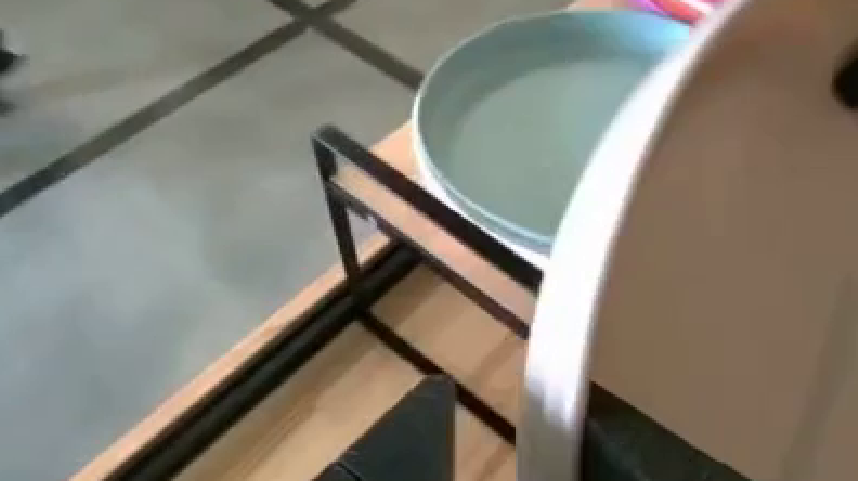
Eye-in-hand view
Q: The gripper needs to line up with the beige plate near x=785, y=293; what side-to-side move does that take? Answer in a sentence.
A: Lining my fingers up with the beige plate takes a sideways move of 2.6 in to the right.
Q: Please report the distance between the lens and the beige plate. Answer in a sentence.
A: From the lens, the beige plate is about 6.2 in away.
